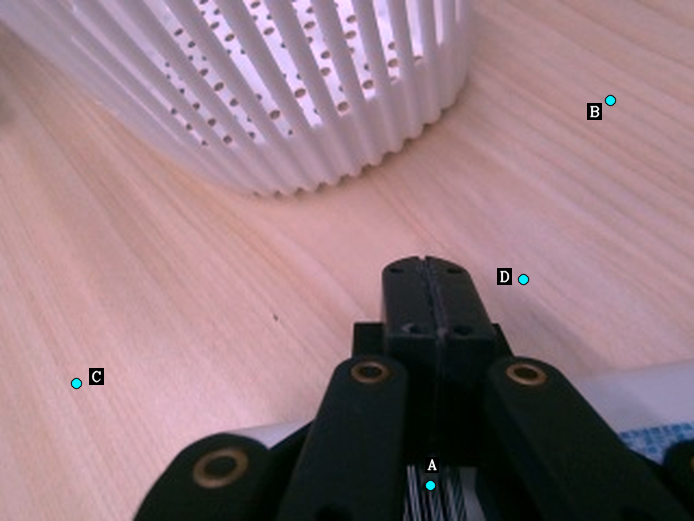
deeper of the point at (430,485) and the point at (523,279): point at (523,279)
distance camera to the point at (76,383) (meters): 0.15
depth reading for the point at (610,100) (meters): 0.14
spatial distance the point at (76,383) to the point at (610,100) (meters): 0.19
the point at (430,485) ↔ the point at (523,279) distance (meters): 0.07
